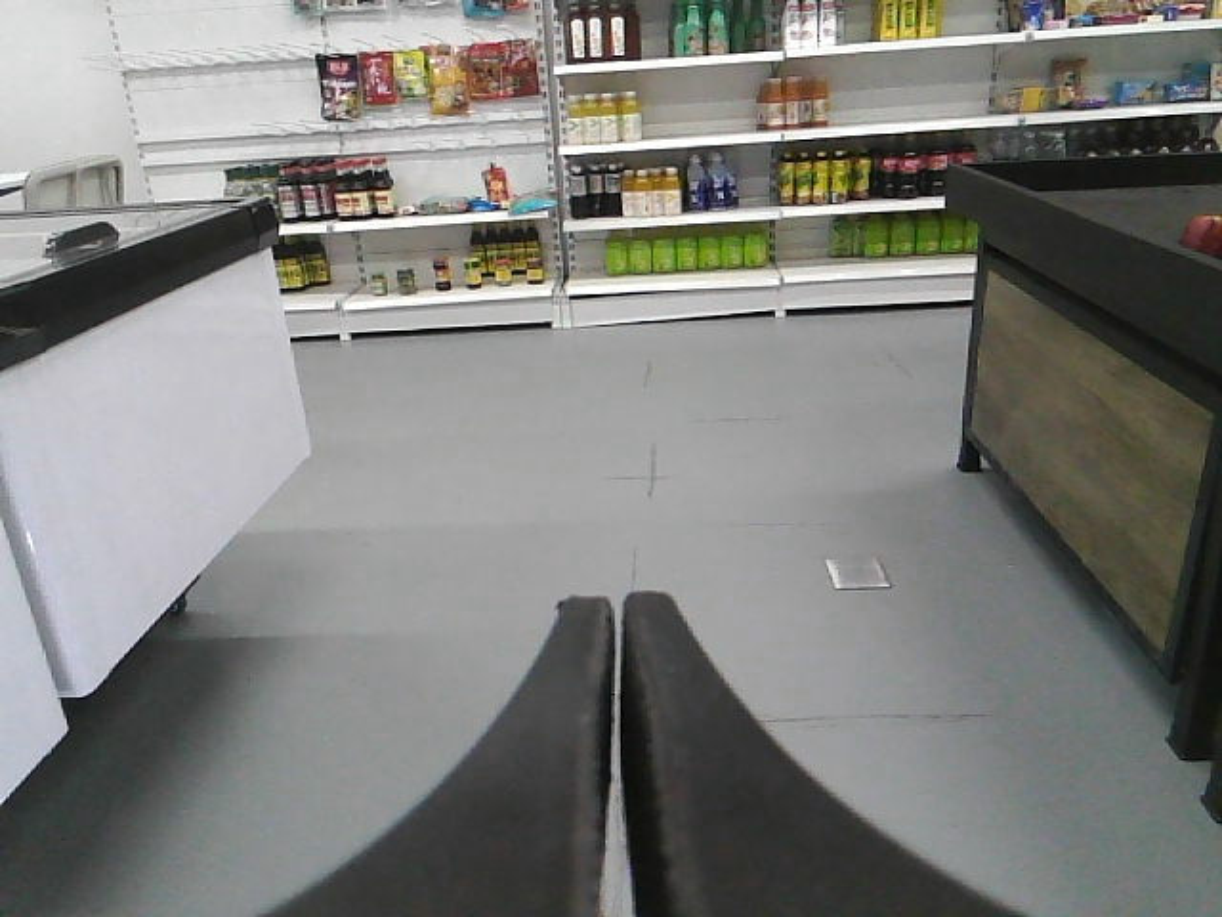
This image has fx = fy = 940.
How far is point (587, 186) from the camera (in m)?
3.936
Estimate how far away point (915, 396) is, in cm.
293.9
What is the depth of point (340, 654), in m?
1.829
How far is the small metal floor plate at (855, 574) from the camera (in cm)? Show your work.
True size ≈ 12.0 cm
Edges: (827, 574), (886, 574)
Size in the image = 886 - 827 = 59 px
Distance from the camera = focal length · true size / size in the image = 940 · 12.0 / 59 = 191.2 cm
